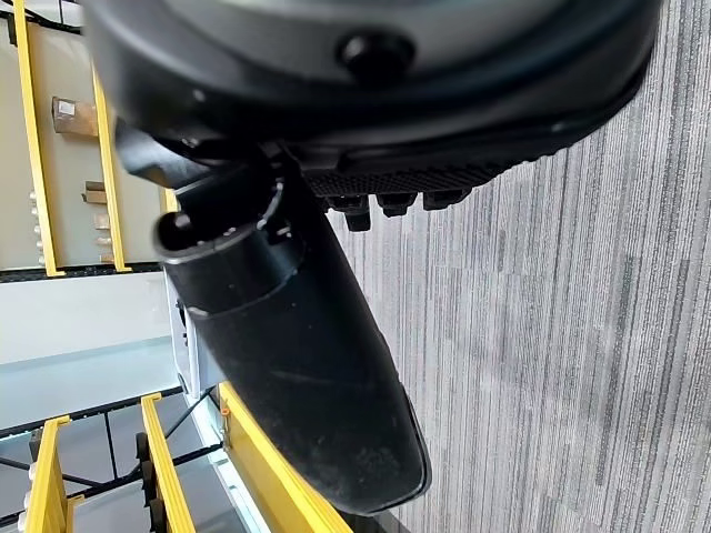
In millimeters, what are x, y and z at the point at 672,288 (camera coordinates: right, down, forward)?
(462, 19, 485)

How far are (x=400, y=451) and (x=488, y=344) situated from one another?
72.4cm

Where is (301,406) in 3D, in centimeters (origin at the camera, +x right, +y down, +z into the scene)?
(-1.2, 2.9, 7.4)

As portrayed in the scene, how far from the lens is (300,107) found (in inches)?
1.91

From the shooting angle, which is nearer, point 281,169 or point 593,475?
point 281,169

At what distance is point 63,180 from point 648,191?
7.707 ft

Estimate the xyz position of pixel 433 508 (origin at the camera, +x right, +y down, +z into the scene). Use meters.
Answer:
(0.221, 0.649, 0.934)

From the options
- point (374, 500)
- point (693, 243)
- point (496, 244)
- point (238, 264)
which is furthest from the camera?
point (496, 244)

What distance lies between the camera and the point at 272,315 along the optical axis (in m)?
0.07

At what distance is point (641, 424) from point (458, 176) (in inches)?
27.10

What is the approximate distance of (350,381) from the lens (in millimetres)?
74

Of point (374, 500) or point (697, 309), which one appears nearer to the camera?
point (374, 500)

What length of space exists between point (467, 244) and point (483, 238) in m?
0.04

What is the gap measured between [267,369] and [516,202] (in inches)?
27.37

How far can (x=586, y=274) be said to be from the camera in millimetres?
575

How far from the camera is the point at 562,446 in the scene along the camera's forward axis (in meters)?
0.64

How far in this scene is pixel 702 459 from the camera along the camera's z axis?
473 mm

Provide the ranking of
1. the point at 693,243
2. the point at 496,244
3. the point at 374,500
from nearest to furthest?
the point at 374,500 → the point at 693,243 → the point at 496,244

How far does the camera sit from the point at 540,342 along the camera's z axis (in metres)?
0.65

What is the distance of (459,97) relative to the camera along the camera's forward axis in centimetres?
5.0

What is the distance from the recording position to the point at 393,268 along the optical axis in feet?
3.19

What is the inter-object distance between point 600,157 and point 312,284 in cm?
64.6
